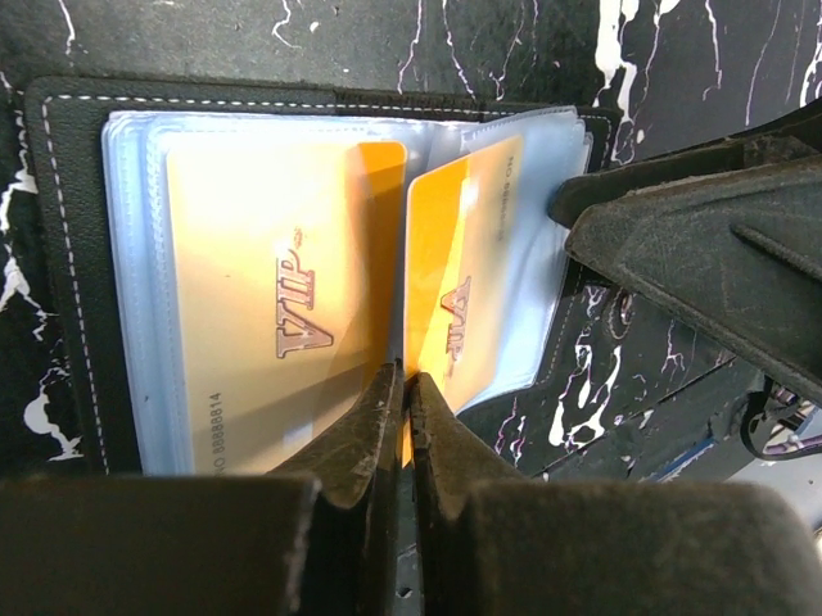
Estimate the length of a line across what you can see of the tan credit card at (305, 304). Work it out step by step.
Actual size ~ 5.2 cm
Edges: (180, 312), (389, 300)
Size in the image = sqrt((389 - 180)**2 + (312 - 300)**2) = 209 px
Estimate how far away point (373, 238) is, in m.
0.136
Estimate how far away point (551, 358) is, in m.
0.217
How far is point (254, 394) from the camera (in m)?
0.134
